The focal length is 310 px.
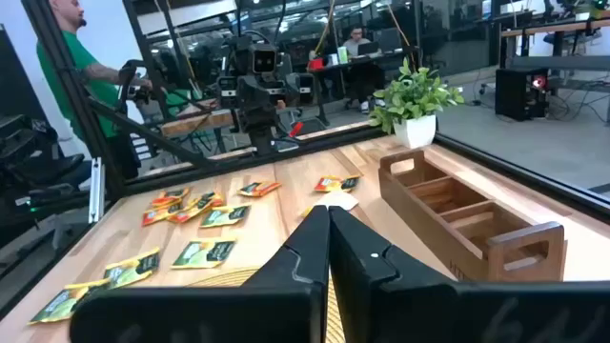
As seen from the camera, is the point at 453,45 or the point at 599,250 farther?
the point at 453,45

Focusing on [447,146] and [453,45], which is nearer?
[447,146]

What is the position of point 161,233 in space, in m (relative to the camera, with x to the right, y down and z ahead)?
(-0.245, 0.109, 0.529)

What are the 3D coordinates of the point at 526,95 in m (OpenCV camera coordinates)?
(2.509, -0.845, 3.417)

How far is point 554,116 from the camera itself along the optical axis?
338.3cm

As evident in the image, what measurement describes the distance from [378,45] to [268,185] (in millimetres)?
3998

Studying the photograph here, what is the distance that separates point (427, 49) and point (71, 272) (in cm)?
462.8

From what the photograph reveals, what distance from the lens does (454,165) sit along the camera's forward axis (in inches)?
21.71

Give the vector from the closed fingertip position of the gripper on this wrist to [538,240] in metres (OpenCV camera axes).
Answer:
(0.186, 0.040, 0.145)

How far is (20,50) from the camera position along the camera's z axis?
2430 millimetres

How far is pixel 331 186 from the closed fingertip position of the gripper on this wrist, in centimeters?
45.9

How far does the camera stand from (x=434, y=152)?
0.621 metres

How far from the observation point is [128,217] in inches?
24.72

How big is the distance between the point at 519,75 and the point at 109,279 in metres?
4.208

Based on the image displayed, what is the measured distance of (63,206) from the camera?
71.7cm

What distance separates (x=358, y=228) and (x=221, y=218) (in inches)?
18.89

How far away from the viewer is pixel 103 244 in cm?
53.7

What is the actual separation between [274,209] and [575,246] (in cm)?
39.9

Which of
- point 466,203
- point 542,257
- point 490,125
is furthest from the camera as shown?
point 490,125

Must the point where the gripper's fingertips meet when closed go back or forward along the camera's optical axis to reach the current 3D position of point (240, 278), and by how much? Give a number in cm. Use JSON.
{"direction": "forward", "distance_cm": 27.0}

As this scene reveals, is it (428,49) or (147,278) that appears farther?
(428,49)

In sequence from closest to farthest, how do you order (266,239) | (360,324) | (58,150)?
1. (360,324)
2. (266,239)
3. (58,150)

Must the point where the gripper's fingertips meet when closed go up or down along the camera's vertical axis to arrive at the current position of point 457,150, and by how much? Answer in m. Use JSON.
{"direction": "up", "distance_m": 0.060}

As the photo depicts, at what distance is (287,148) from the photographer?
2.556ft

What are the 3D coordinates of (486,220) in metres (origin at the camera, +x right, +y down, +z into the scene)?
(0.200, 0.054, 0.332)

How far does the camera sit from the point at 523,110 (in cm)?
345.9

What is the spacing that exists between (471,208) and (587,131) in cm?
359.2
